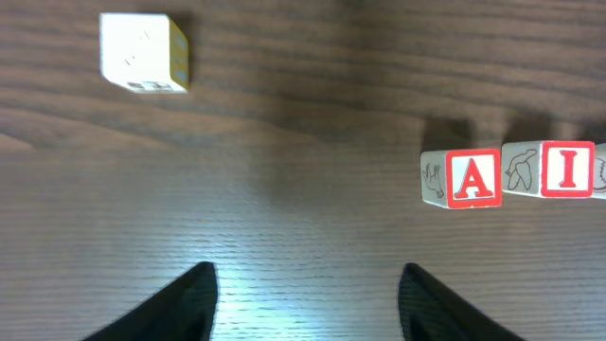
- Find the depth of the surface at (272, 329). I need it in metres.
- about 0.18 m
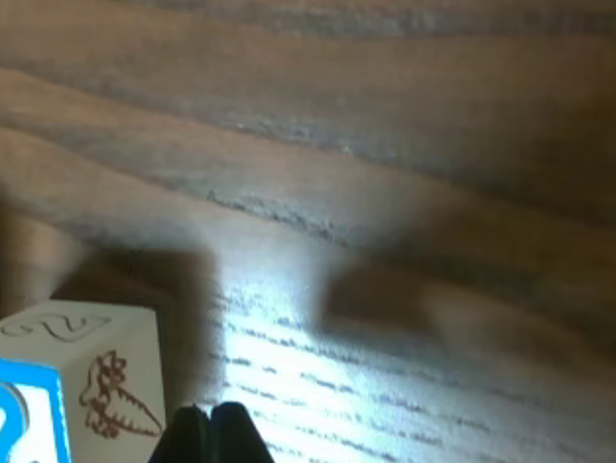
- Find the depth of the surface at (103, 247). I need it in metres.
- about 0.13 m
